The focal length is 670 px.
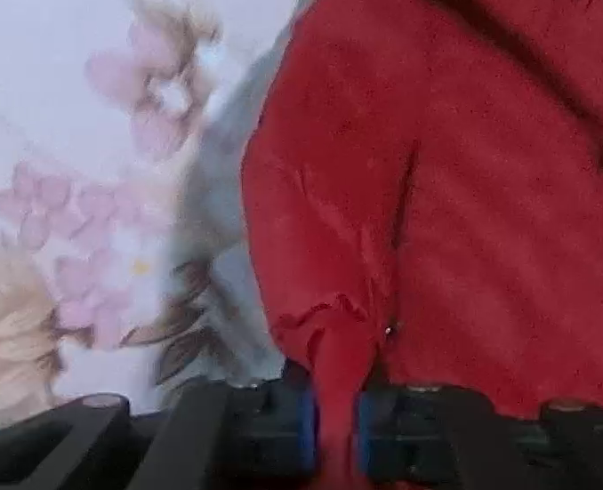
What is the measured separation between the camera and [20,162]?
0.158 metres

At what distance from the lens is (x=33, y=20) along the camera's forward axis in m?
0.179

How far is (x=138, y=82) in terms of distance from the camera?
198 millimetres

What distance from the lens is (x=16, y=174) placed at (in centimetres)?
15.6

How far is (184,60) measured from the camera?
216mm

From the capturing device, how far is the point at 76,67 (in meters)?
0.183

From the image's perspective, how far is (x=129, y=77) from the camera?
0.644 feet
